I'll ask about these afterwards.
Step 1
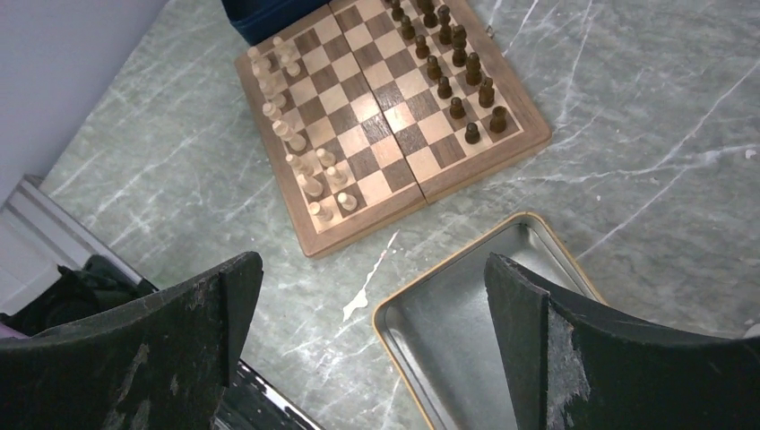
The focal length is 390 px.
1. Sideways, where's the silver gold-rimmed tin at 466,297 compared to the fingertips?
right 3.4 inches
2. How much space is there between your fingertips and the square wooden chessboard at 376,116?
roughly 12.4 inches
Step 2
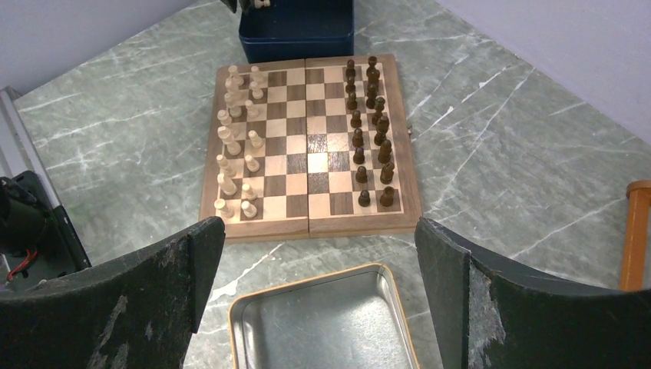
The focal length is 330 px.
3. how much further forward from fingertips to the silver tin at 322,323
roughly 1.7 inches
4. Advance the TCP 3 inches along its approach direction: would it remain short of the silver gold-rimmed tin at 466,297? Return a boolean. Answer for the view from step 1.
true
